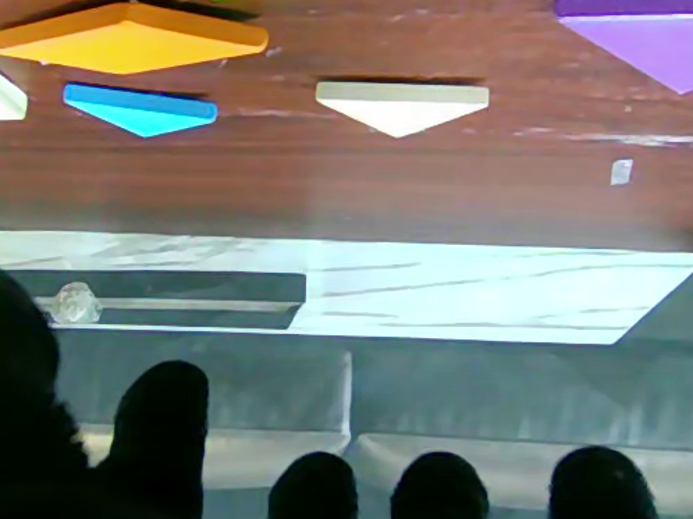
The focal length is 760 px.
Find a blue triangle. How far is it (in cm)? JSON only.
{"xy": [149, 116], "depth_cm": 32.9}
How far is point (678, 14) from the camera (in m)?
0.225
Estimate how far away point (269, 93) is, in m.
0.317
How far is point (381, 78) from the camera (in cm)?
29.5
